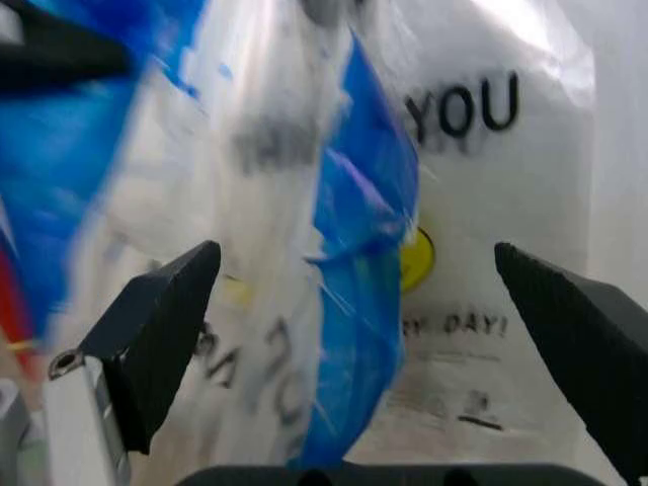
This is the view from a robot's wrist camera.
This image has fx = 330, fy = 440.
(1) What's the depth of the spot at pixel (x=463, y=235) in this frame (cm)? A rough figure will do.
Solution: around 27 centimeters
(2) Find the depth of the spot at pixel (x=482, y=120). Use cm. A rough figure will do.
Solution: around 24 centimeters
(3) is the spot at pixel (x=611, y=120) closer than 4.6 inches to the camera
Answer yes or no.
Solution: no
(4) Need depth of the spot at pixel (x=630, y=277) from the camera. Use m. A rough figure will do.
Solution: around 0.27 meters
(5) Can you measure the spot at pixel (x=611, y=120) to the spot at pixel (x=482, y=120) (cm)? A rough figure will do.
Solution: around 10 centimeters
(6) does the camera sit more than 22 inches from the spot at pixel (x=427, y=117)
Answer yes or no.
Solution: no
